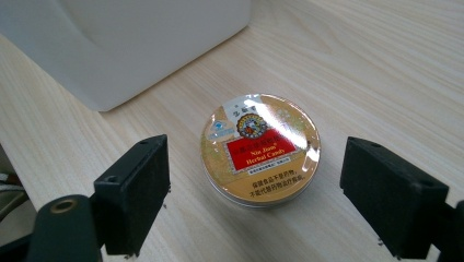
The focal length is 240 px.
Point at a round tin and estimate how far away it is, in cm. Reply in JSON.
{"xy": [262, 142], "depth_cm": 13.9}
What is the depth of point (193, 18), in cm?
16.8
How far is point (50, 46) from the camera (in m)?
0.122
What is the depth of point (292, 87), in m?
0.186
